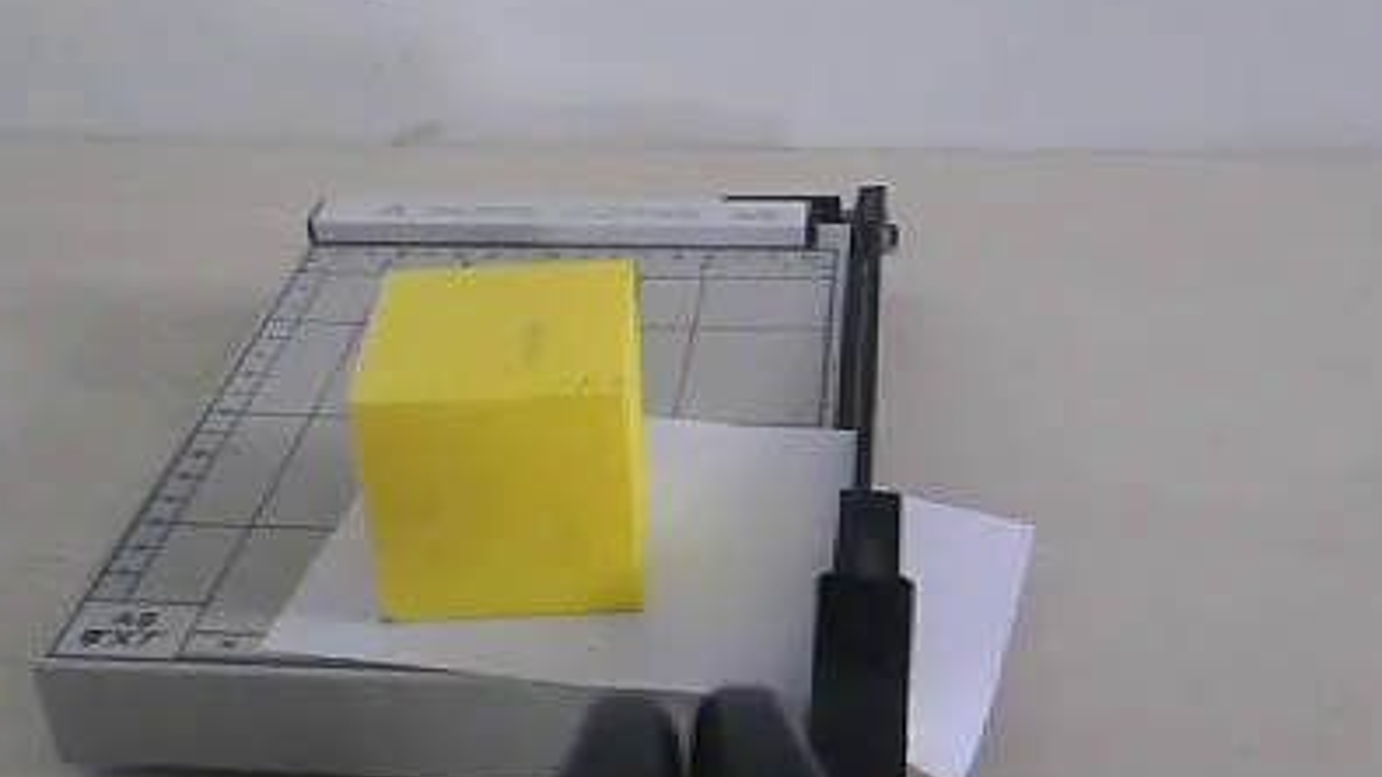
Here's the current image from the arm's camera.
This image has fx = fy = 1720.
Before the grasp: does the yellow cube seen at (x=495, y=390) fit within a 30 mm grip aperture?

no

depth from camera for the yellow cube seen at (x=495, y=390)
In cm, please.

The yellow cube seen at (x=495, y=390) sits about 36.6 cm away.

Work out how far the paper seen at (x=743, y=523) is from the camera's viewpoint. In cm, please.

About 42.0 cm from the camera.

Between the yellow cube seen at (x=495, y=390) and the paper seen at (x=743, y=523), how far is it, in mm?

Best guess: 84 mm.

